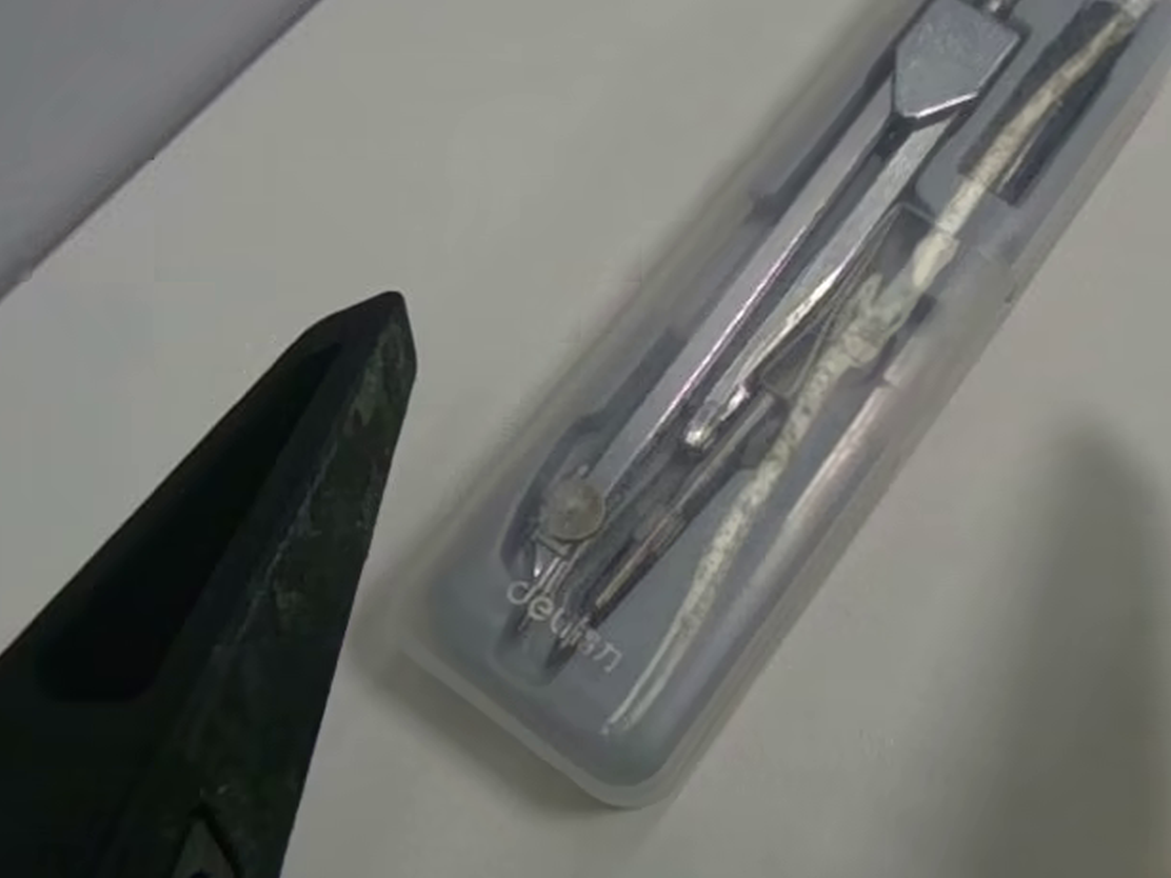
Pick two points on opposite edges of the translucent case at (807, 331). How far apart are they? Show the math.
Real size ≈ 4.2 cm
Edges: (676, 239), (932, 418)
Size in the image = sqrt((932 - 676)^2 + (418 - 239)^2) = 312 px
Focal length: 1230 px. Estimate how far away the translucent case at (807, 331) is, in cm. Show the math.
Distance = focal length * real size / size in the image = 1230 * 4.2 / 312 = 16.6 cm
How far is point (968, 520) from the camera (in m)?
0.160
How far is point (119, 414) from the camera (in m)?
0.165
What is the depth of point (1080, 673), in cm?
15.1
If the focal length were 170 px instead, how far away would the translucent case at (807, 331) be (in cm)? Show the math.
Distance = focal length * real size / size in the image = 170 * 4.2 / 312 = 2.3 cm
